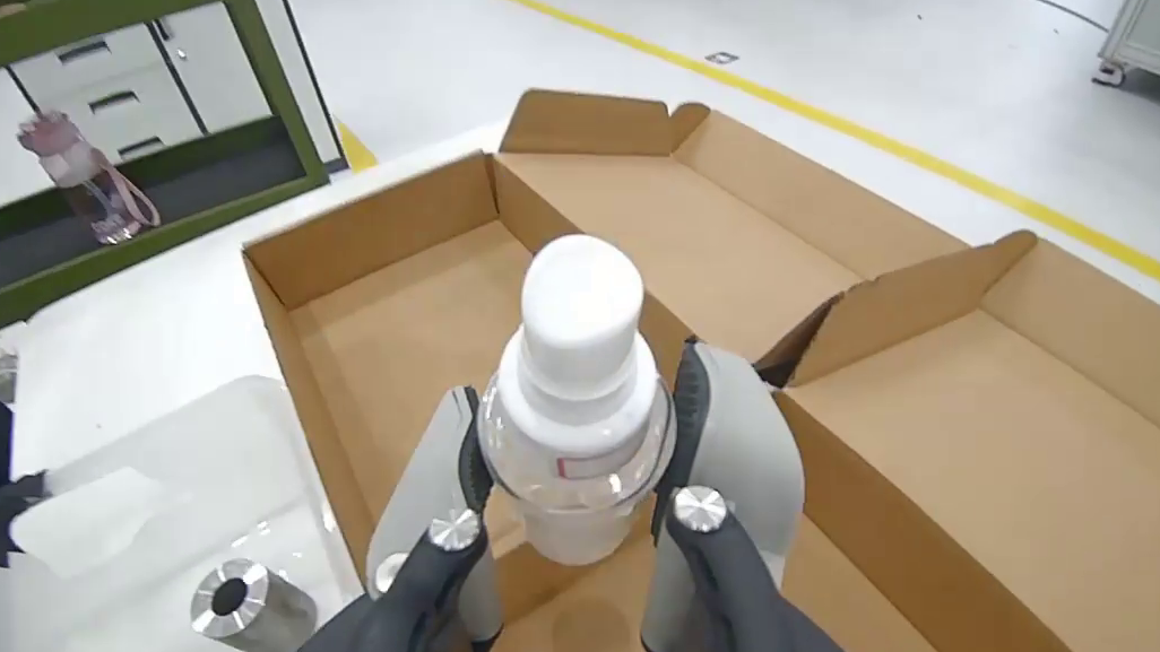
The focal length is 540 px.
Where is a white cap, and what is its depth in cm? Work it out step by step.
Position in the image: (581, 286)
Opposite edges: (579, 400), (584, 235)
Size in pixels = sqrt((584 - 579)^2 + (400 - 235)^2) = 165 px
Actual size: about 2.5 cm
Depth = focal length * actual size / size in pixels = 540 * 2.5 / 165 = 8.2 cm
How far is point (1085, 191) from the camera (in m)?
1.405
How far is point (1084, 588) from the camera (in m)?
0.209
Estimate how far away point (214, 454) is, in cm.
28.1
